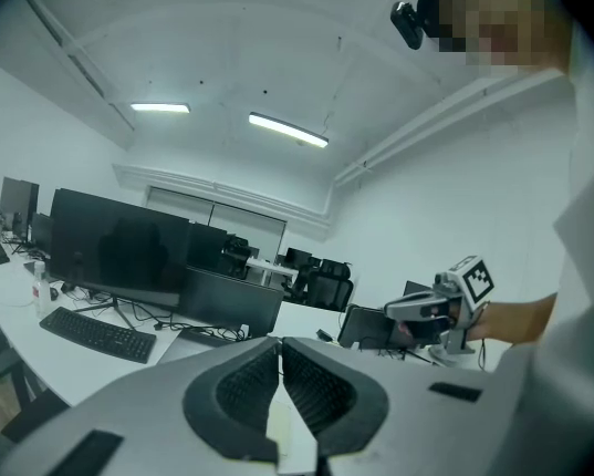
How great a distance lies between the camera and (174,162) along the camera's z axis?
3018 mm

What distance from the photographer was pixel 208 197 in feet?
10.987

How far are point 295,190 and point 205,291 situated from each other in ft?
10.595

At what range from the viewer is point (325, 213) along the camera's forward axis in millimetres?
3490

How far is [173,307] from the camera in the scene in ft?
1.732

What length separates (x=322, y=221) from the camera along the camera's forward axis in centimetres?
377.5

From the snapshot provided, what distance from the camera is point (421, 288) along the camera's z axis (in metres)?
0.818

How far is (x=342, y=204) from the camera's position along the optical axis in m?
3.785

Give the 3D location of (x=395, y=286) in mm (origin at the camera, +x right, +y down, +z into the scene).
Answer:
(1167, 544, 1798)

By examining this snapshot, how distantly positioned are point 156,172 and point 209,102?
69.64 inches

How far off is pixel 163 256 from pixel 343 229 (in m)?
3.238

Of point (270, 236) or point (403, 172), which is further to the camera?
point (270, 236)

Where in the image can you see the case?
(283, 426)

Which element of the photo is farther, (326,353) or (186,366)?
(326,353)

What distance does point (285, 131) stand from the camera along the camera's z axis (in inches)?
88.11

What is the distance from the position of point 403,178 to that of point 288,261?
104.33 inches

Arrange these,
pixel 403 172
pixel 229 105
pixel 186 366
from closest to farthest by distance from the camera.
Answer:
pixel 186 366 < pixel 403 172 < pixel 229 105

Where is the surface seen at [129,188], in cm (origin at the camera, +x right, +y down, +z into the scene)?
(-399.7, -131.1, 285.3)
